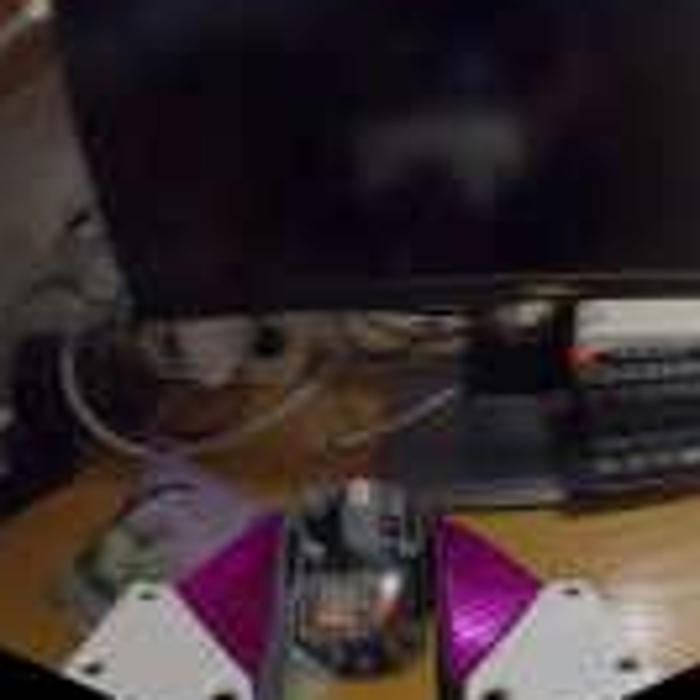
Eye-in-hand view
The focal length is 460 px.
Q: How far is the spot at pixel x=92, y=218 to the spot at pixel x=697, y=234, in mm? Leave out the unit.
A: 637
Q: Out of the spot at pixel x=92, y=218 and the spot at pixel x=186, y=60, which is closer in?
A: spot at pixel x=186, y=60
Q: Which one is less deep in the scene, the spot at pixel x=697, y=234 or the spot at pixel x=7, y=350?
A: spot at pixel x=697, y=234
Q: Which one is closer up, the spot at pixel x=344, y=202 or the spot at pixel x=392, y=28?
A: spot at pixel x=392, y=28
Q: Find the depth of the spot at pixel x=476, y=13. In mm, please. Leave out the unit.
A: 170
